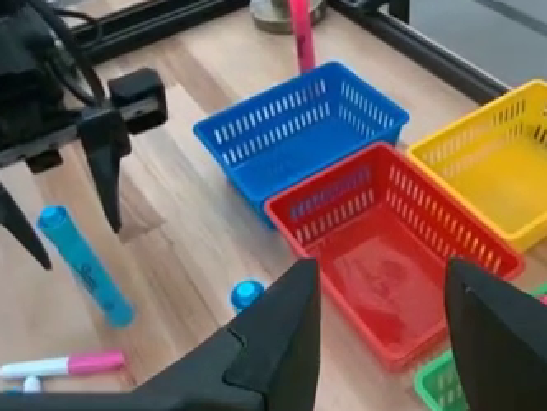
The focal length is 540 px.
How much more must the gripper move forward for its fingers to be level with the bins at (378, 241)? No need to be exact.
11 inches in the pointing direction.
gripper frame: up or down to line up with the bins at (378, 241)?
It's down in the gripper's frame.
